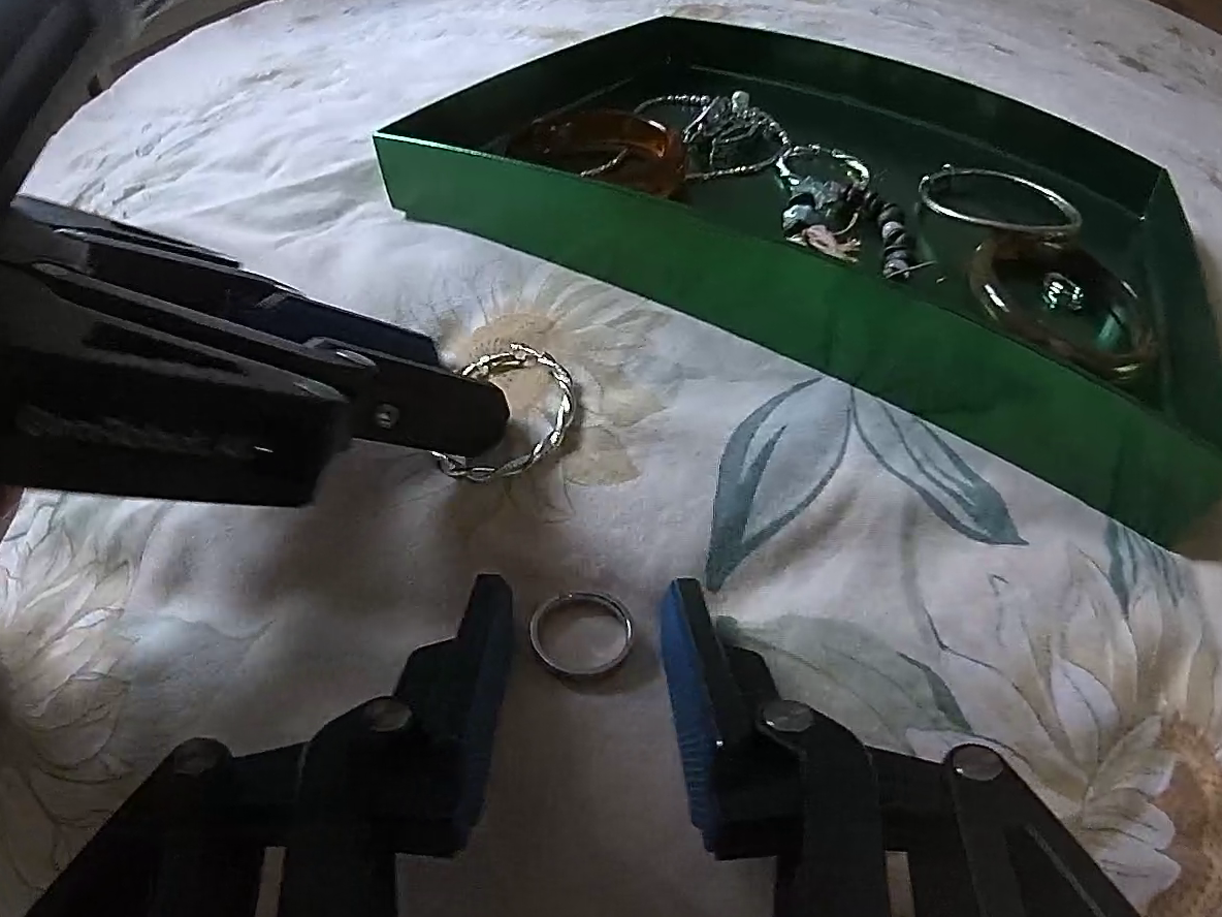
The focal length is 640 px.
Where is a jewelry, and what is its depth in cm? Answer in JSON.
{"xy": [614, 608], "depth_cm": 12.2}
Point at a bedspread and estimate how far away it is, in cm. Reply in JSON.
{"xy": [75, 683], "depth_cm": 11.2}
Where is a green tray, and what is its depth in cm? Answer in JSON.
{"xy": [975, 366], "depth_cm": 13.0}
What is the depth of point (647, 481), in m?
0.142
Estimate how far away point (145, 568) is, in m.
0.136
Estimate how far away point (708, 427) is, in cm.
15.0
